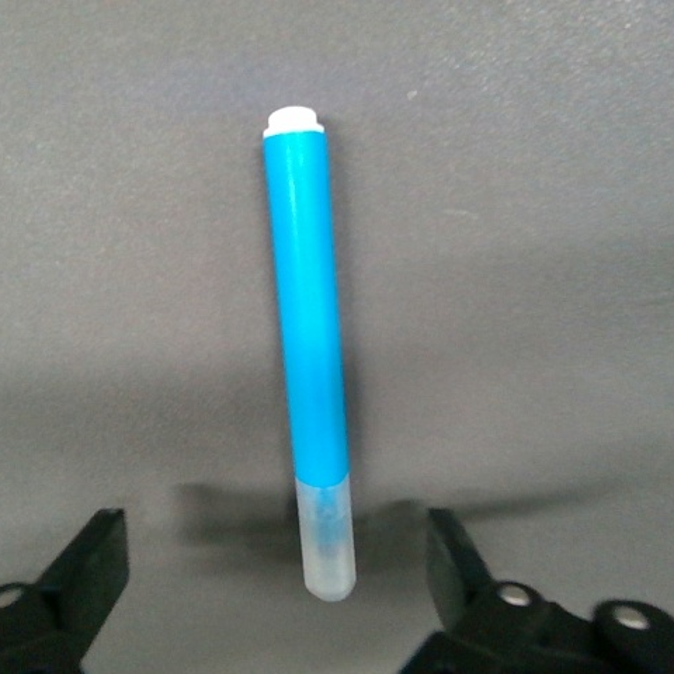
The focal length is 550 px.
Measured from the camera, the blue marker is 5.0 inches away.
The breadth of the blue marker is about 0.6 inches.
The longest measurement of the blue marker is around 5.3 inches.
